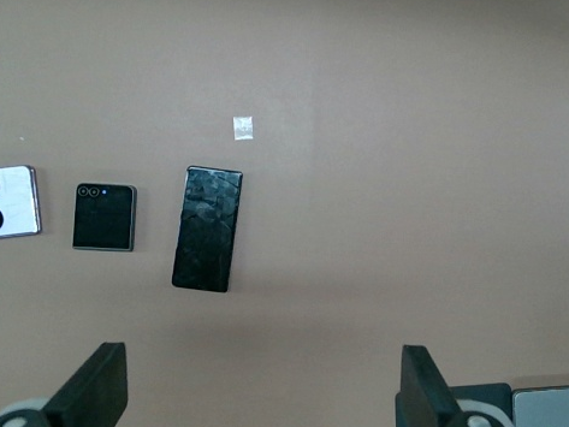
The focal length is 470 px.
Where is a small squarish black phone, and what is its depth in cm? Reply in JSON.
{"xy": [105, 207], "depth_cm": 58.4}
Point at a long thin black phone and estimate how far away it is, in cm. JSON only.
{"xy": [212, 189], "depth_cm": 60.1}
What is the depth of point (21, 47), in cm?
58.7
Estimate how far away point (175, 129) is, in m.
0.604
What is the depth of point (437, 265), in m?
0.631
